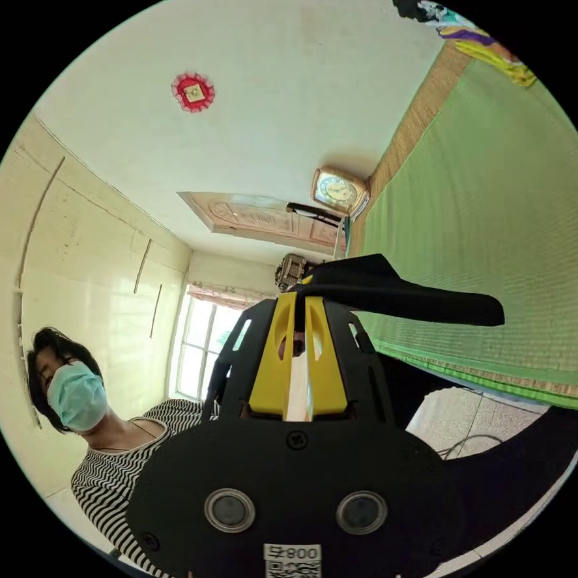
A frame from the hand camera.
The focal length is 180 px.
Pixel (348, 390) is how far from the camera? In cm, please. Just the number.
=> 6.0
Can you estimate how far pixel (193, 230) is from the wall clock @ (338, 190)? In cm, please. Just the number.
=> 237.6
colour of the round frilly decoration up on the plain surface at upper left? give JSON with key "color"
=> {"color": "red"}
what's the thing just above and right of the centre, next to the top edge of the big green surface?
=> a clock
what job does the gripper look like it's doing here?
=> It seems to be handling a piece of black fabric beside the bed, maybe to fold or tidy it.
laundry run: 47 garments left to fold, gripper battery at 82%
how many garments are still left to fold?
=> There are 47 garments left to fold.
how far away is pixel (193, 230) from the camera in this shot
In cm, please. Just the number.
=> 262.8
